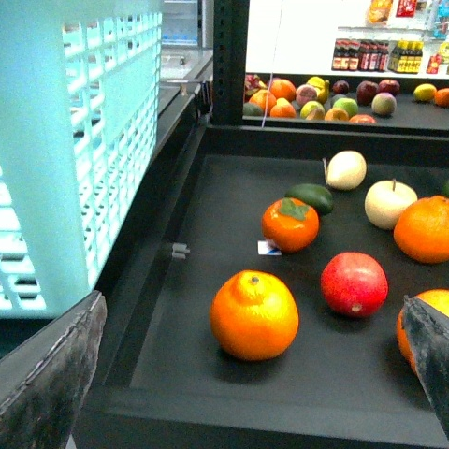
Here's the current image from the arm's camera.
[request] Is the turquoise basket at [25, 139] on the left or right of the gripper as seen in the photo?
[reply] Left
[request] Camera distance of the orange? Measure in cm. No need to be exact. Spell it out.
[reply] Thirty-nine centimetres
[request] How far off is the turquoise basket from whoever took this picture? Measure in cm. No need to be exact. Spell it out.
[reply] Seventeen centimetres
[request] Estimate the vertical offset, in the tool frame, from the end-effector axis to the turquoise basket. Measure in cm. No need to be exact. Spell it out.
[reply] Up by two centimetres
[request] For the gripper to line up with the orange, what vertical move in the gripper frame is needed? Measure in cm. No need to be exact. Spell it out.
[reply] Down by twenty-one centimetres
